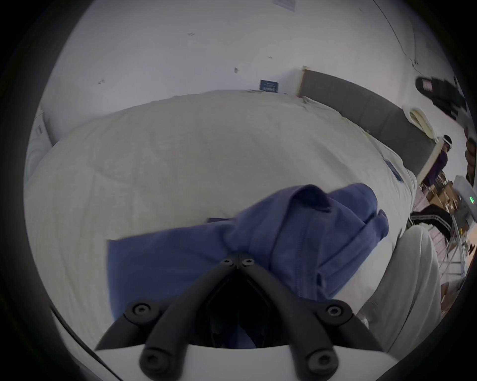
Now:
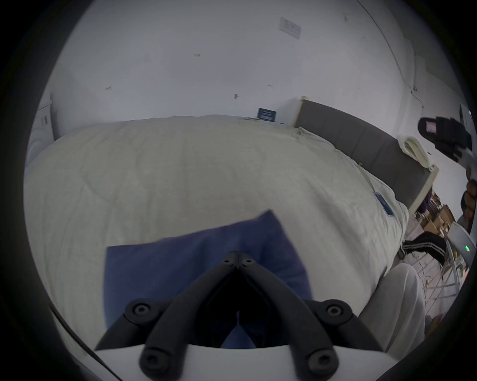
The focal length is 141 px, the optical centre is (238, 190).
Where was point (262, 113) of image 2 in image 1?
[264, 85]
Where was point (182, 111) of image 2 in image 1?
[183, 90]
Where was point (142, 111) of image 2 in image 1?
[141, 97]
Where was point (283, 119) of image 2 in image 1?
[285, 90]
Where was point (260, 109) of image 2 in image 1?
[262, 81]
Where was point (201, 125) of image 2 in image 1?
[206, 101]
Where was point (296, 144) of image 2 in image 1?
[304, 113]
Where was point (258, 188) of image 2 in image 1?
[281, 153]
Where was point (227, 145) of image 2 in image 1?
[239, 115]
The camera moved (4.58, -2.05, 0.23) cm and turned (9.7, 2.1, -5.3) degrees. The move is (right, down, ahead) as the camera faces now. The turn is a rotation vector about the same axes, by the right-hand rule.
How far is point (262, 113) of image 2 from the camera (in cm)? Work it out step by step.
In image 1: (264, 85)
Lens distortion: too large to triangulate
Depth by eye ≈ 108.1 cm
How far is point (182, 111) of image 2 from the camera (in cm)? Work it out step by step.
In image 1: (183, 90)
Lens distortion: too large to triangulate
Depth by eye ≈ 86.2 cm
